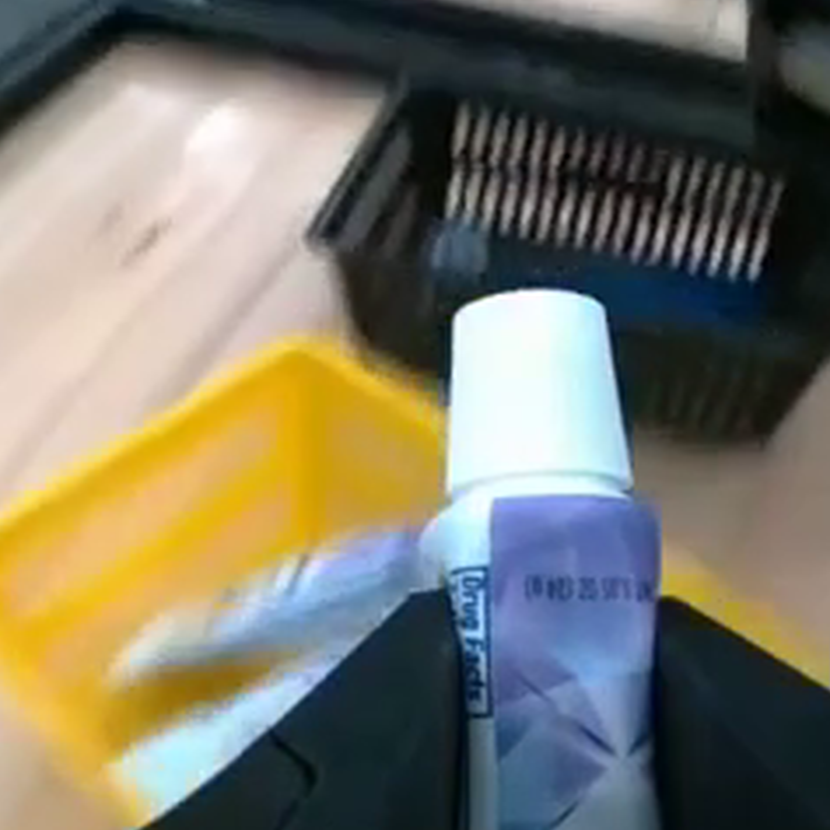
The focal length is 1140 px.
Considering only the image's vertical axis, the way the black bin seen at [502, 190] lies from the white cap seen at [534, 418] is up.
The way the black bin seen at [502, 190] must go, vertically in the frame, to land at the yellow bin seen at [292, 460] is down.
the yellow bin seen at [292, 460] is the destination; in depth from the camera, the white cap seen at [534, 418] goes farther
